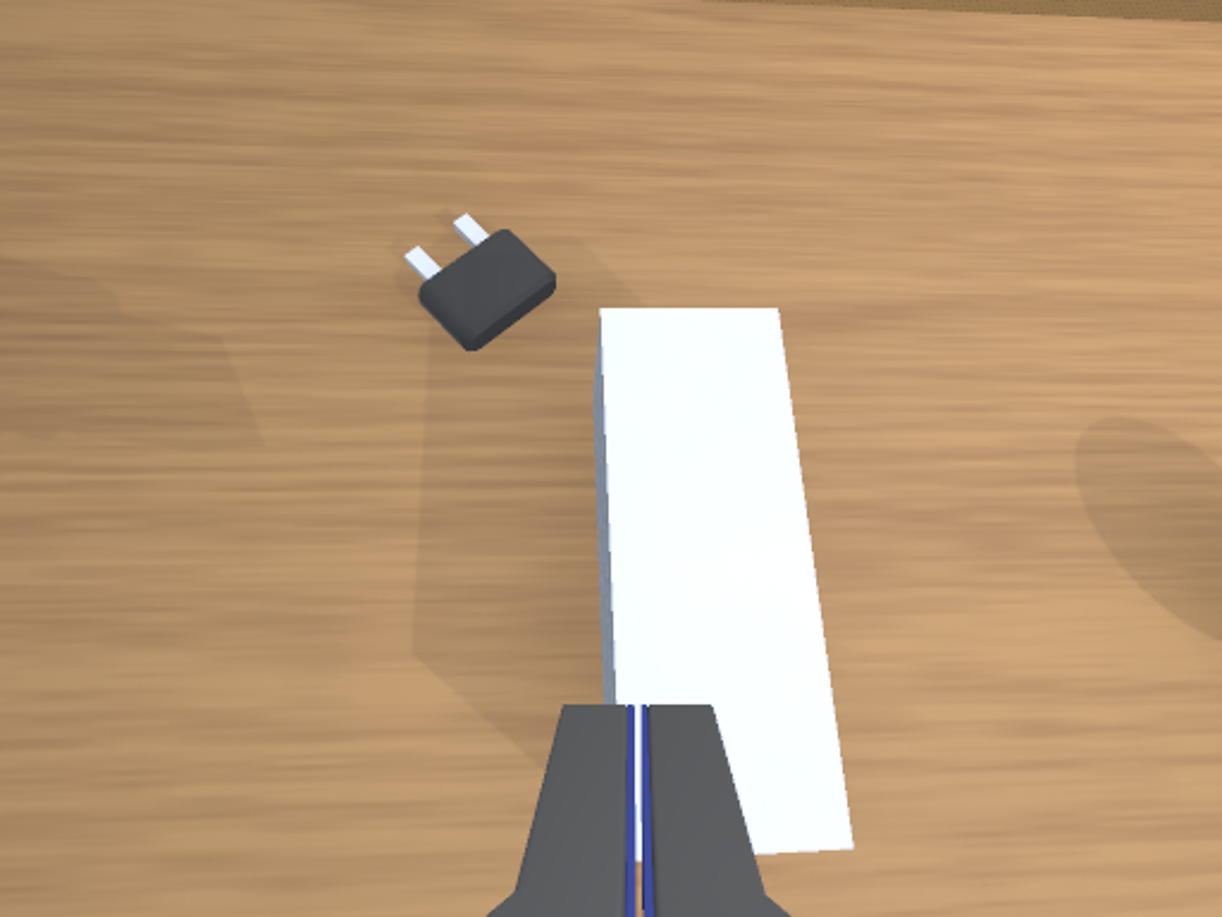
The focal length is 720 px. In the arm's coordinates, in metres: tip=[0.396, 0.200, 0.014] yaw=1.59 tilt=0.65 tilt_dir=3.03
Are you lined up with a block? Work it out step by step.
Block: pixel (714, 559)
Where the gripper would land if lowered straight down: (601, 748)
Error right in the picture ~ 0.026 m
Error up in the picture ~ 0.045 m
Picture right, in the arm's axes = (cos(yaw), sin(yaw)) = (cos(1.59), sin(1.59)) = (-0.019, 1.000)
Picture up, in the arm's axes = (-sin(yaw), cos(yaw)) = (-1.000, -0.019)
Move = error right * picture right + error up * picture up = 0.026 * (-0.019, 1.000) + 0.045 * (-1.000, -0.019) = (-0.045, 0.025) m
New position = tip + move = (0.396, 0.200) + (-0.045, 0.025) = (0.351, 0.225) m
Distance to move = sqrt((-0.045)**2 + 0.025**2) = 0.051 m
Lined up (within 0.02 m)? 0.051 >= 0.02, so no
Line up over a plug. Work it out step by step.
Plug: pixel (483, 285)
Where the gripper would land if lowered straight down: (601, 748)
Error right in the picture ~ -0.041 m
Error up in the picture ~ 0.149 m
Picture right, in the arm's axes = (cos(yaw), sin(yaw)) = (cos(1.59), sin(1.59)) = (-0.019, 1.000)
Picture up, in the arm's axes = (-sin(yaw), cos(yaw)) = (-1.000, -0.019)
Move = error right * picture right + error up * picture up = -0.041 * (-0.019, 1.000) + 0.149 * (-1.000, -0.019) = (-0.148, -0.044) m
New position = tip + move = (0.396, 0.200) + (-0.148, -0.044) = (0.248, 0.156) m
Distance to move = sqrt((-0.148)**2 + (-0.044)**2) = 0.154 m
Lined up to begin with (within 0.02 m)? 0.154 >= 0.02, so no
